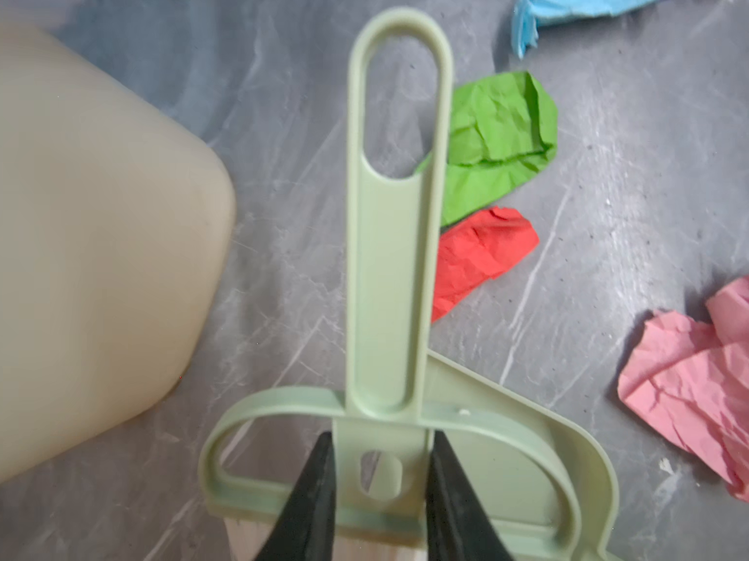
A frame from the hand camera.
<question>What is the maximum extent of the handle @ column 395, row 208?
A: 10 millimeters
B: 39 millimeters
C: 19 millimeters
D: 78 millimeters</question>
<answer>D</answer>
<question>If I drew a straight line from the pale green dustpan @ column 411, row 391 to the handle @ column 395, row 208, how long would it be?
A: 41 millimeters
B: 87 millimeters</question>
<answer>A</answer>
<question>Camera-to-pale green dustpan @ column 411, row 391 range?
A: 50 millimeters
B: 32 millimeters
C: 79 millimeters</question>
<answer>C</answer>
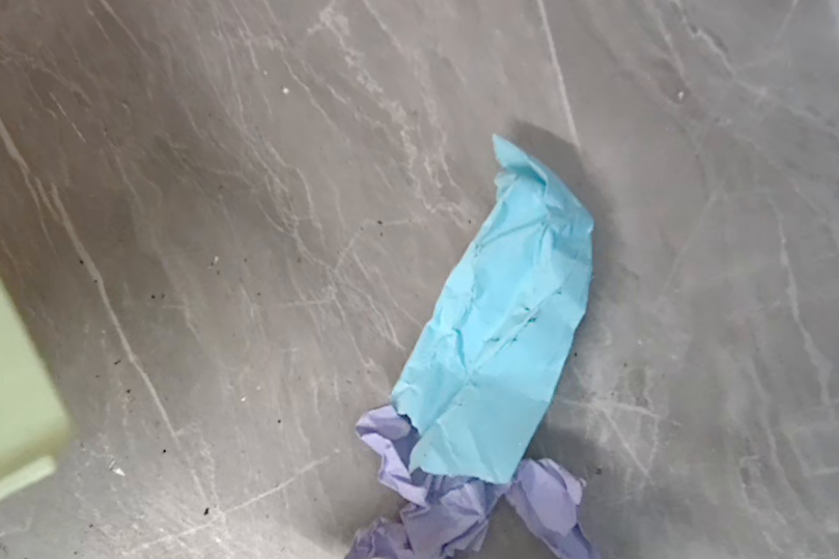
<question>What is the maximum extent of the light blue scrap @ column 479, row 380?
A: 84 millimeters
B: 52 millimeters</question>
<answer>A</answer>
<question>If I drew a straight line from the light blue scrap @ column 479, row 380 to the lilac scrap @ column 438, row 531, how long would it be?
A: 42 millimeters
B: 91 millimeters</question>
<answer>A</answer>
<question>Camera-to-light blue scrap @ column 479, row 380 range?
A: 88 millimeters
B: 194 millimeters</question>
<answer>B</answer>
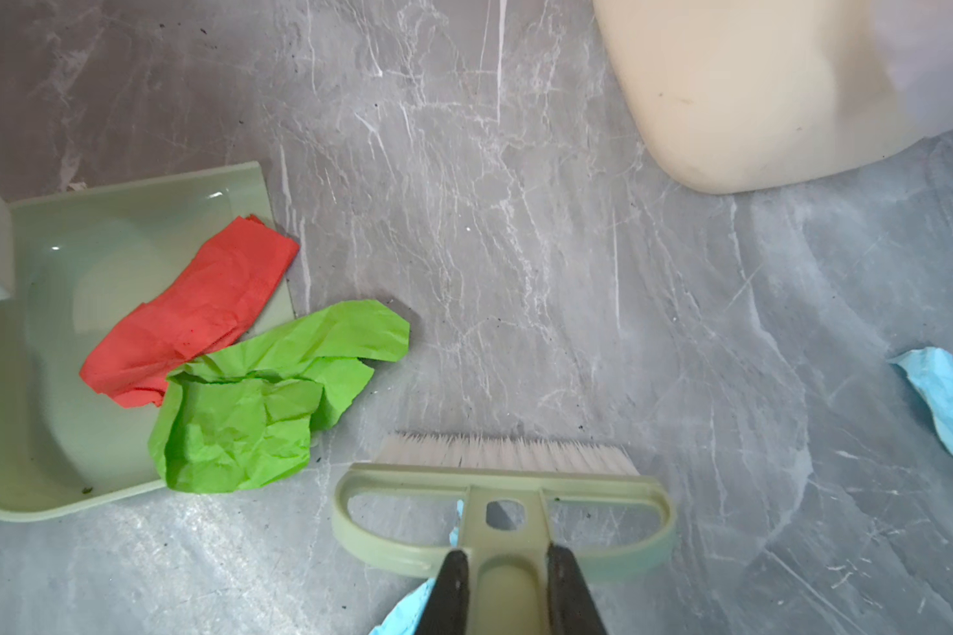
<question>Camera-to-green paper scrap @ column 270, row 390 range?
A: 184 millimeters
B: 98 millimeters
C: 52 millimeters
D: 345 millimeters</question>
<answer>A</answer>
